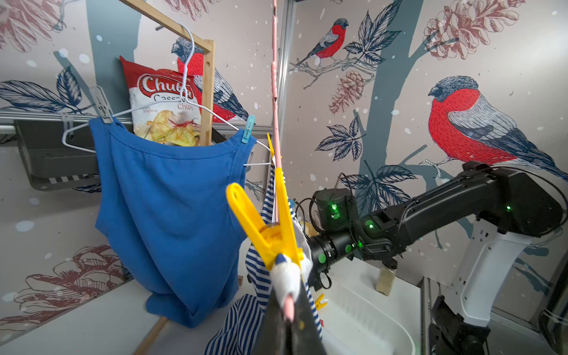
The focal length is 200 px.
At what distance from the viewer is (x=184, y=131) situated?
0.516 metres

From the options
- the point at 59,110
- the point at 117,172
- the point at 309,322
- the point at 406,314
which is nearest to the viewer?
the point at 309,322

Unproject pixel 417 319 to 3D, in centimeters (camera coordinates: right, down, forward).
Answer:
(38.9, 39.4, 57.5)

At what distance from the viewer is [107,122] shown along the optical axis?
344 millimetres

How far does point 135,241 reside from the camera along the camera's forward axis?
15.79 inches

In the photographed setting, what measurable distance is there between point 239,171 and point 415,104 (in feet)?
2.116

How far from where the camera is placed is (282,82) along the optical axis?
93.7 centimetres

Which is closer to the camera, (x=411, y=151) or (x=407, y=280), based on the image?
(x=411, y=151)

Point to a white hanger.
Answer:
(221, 120)

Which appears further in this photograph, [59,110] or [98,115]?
[98,115]

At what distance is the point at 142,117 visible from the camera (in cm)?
47.6

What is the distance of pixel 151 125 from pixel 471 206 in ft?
2.226

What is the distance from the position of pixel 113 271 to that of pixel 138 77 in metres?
0.506

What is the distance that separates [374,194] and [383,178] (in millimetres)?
69

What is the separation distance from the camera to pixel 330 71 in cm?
82.4

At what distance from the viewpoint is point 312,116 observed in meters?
0.899

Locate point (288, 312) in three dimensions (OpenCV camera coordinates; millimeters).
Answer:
(2, 46, 71)

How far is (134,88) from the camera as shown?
1.547 feet
